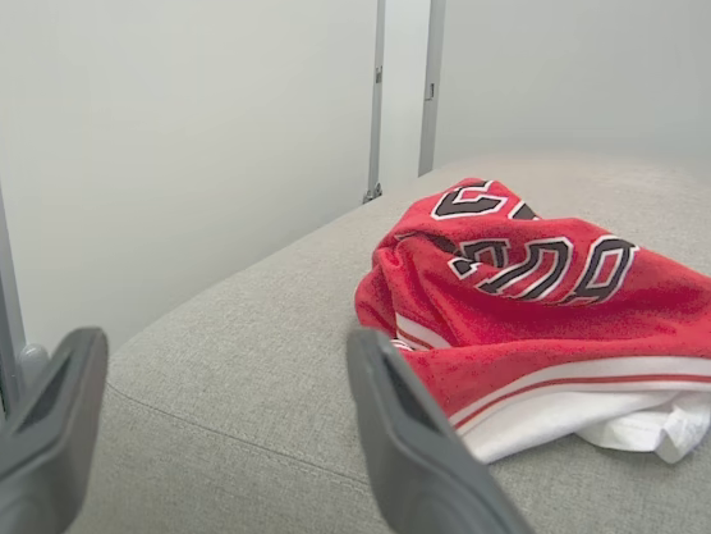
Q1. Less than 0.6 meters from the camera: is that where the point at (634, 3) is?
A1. No

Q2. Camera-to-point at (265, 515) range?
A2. 0.353 meters

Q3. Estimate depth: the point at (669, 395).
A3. 0.344 meters

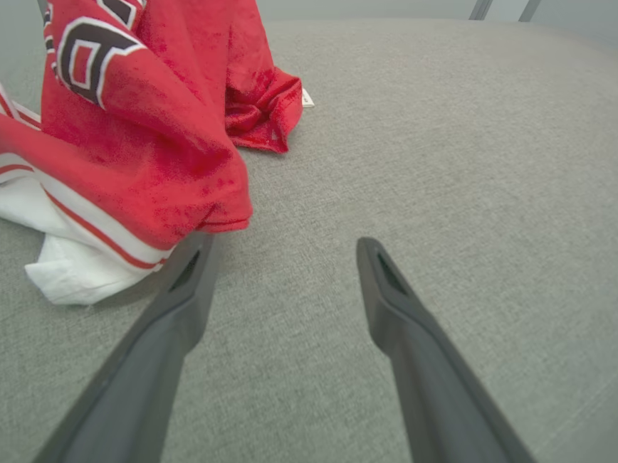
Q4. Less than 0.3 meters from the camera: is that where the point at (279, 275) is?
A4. Yes

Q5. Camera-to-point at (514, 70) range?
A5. 0.406 meters

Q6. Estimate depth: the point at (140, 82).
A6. 0.123 meters

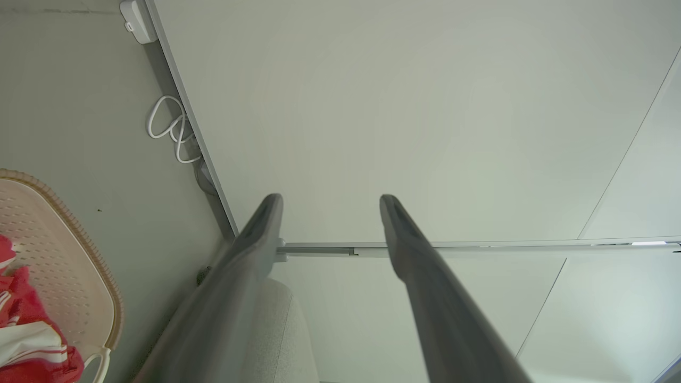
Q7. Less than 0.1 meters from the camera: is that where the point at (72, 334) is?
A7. No

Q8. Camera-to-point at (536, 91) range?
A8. 0.622 meters

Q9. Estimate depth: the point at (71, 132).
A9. 0.462 meters

